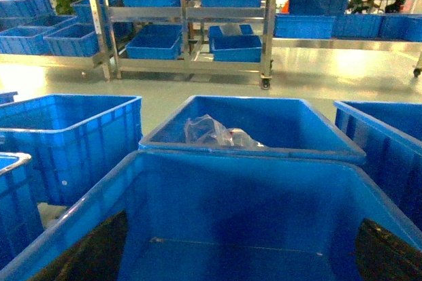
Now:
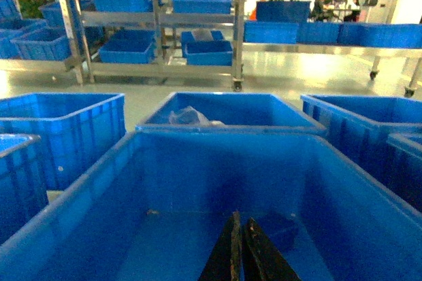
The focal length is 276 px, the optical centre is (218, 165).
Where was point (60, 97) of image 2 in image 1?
[77, 99]
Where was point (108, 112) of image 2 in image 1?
[122, 118]
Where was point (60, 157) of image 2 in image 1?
[64, 171]
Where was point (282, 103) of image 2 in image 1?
[312, 113]
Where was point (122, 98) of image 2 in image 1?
[139, 101]
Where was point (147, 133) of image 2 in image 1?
[151, 154]
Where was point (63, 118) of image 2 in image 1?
[67, 129]
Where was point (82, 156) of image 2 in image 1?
[89, 168]
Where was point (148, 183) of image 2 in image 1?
[151, 208]
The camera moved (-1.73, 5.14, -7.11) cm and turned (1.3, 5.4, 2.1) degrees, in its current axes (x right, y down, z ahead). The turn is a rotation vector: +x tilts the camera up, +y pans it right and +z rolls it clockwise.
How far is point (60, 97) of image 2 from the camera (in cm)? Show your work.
Same point in image 1: (77, 99)
Lens distortion: small
Without the rotation = (77, 99) rotated by (-1.3, -5.4, -2.1) degrees = (41, 108)
Parallax in x = 41 − 60 = -19 px
Pixels from centre = 41 − 218 = -177 px
Depth = (focal length × move right − pixels from centre × move ahead) ÷ parallax = (276 × (-1.73) − (-177) × (-7.11)) ÷ (-19) = (-477.48 − 1258.47) ÷ (-19) = -1735.95 ÷ (-19) = 91.4 cm
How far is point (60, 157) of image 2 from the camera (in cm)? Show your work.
Same point in image 1: (64, 171)
Lens distortion: small
Without the rotation = (64, 171) rotated by (-1.3, -5.4, -2.1) degrees = (28, 184)
Parallax in x = 28 − 60 = -32 px
Pixels from centre = 28 − 218 = -190 px
Depth = (focal length × move right − pixels from centre × move ahead) ÷ parallax = (276 × (-1.73) − (-190) × (-7.11)) ÷ (-32) = (-477.48 − 1350.9) ÷ (-32) = -1828.38 ÷ (-32) = 57.1 cm
